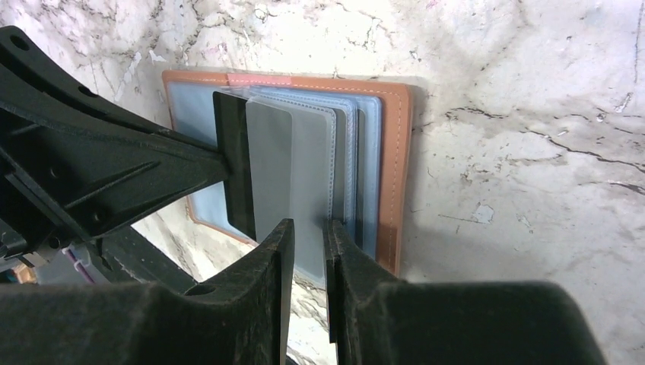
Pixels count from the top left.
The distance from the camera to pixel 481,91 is 4.4 in.
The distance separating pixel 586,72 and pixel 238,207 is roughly 6.5 in.
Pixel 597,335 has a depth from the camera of 4.5 in.
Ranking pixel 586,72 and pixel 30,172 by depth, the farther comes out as pixel 30,172.
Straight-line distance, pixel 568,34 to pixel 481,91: 1.1 in.
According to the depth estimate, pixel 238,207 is 7.5 in from the camera.
